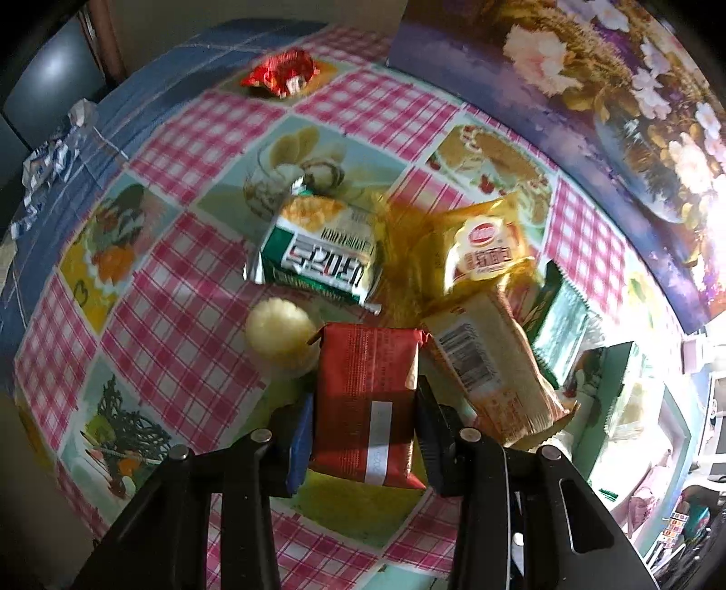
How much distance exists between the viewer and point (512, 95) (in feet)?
0.623

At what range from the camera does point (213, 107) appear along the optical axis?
194 mm

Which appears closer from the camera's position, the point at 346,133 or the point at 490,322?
the point at 490,322

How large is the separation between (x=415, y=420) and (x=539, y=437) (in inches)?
3.03

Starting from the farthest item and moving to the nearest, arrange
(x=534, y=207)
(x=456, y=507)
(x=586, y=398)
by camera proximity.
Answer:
1. (x=534, y=207)
2. (x=586, y=398)
3. (x=456, y=507)

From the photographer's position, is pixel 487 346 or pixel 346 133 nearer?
pixel 487 346

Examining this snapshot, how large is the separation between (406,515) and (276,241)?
17.6cm

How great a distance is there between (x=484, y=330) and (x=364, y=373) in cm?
6.6

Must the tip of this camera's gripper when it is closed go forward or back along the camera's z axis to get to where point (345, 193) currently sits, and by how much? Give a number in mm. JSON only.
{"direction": "forward", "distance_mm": 49}

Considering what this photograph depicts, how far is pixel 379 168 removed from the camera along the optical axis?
0.187 metres

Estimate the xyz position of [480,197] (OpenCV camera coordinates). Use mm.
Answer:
(92, -89, 190)

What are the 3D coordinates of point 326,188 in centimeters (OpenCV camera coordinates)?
(-2.5, -8.5, 17.9)

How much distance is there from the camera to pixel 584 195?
21.6 centimetres

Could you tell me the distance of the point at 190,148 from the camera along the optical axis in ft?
0.590

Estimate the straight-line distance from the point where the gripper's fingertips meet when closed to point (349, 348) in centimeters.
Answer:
2.9

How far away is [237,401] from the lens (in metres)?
0.142

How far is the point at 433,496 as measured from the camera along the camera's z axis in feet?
0.456

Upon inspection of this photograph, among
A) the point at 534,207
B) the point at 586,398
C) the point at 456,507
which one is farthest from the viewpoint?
the point at 534,207

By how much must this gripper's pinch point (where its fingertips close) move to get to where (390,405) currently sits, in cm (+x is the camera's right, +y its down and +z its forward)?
(1.2, 0.2, -2.5)

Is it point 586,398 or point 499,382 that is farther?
point 586,398

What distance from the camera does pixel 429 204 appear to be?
0.184m

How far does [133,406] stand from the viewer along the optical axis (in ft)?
0.429

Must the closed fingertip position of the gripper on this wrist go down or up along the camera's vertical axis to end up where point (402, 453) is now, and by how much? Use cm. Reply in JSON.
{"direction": "down", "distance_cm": 2.2}

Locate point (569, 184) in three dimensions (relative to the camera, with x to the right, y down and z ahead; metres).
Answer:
(0.224, -0.136, 0.214)

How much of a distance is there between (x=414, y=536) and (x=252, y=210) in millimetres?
239

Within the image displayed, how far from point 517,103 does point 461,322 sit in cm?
25.6

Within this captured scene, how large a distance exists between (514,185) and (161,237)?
288mm
